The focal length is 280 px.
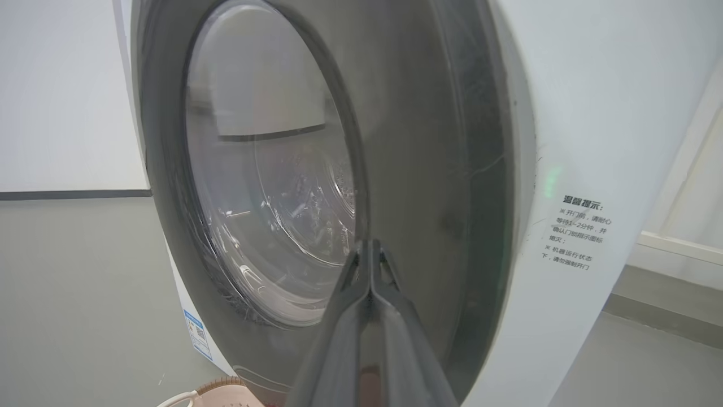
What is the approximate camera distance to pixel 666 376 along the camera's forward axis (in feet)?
1.943

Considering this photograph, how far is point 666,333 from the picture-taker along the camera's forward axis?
2.321ft

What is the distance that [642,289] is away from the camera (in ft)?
2.686

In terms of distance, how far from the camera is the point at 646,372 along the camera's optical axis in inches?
23.90

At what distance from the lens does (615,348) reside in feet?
2.199

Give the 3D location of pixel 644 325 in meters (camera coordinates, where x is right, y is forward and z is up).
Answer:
(0.791, 0.736, -0.277)

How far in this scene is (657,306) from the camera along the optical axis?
31.66 inches

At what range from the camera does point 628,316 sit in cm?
77.0

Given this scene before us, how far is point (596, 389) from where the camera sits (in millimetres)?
574

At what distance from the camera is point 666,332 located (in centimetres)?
71.1
